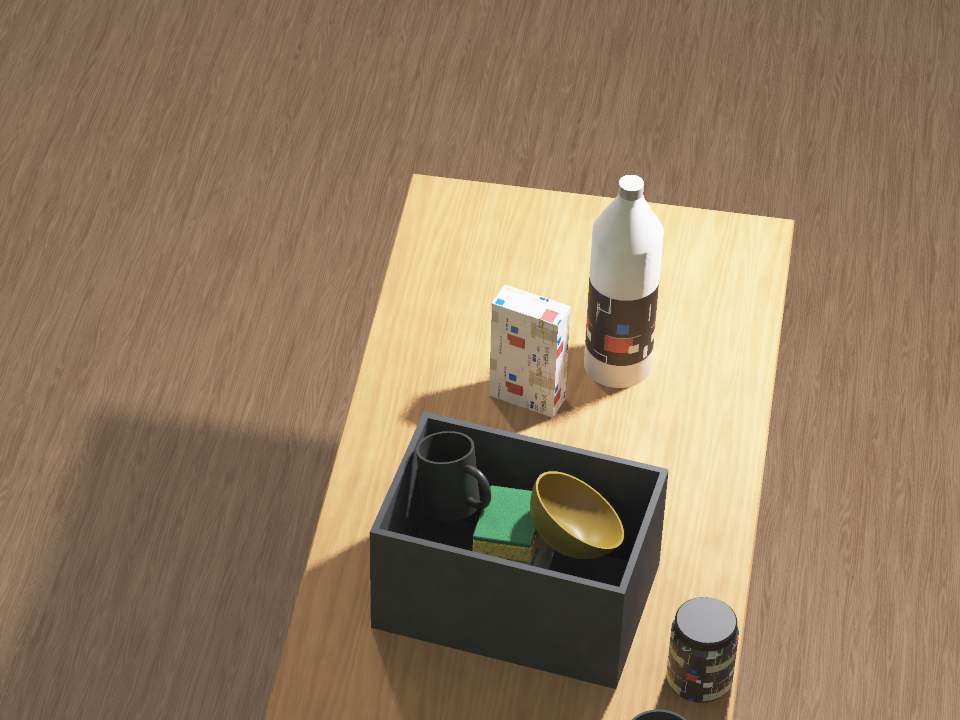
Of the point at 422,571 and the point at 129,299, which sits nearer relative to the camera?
the point at 422,571

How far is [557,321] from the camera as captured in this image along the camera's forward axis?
11.363ft

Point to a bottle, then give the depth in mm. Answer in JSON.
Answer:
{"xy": [623, 289], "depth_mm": 3493}

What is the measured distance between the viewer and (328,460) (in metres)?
4.56

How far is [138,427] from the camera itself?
15.114ft

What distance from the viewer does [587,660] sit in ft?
10.66

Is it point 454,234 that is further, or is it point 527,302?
point 454,234

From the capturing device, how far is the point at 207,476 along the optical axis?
4533mm

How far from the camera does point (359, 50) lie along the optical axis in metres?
5.31

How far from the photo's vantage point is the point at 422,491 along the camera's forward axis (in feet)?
10.81

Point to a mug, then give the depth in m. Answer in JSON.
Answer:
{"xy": [450, 477], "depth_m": 3.260}

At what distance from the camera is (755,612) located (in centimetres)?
435.4

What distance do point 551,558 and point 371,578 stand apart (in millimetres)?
214

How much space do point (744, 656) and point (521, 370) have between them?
0.94m

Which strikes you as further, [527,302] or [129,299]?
[129,299]

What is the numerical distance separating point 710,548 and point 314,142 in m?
1.90

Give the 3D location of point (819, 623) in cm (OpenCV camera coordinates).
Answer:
(52.2, 40.6, 434.0)

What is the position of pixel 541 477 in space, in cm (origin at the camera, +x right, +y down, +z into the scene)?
(7.1, 13.5, 324.8)

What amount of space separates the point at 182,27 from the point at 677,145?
0.98 metres
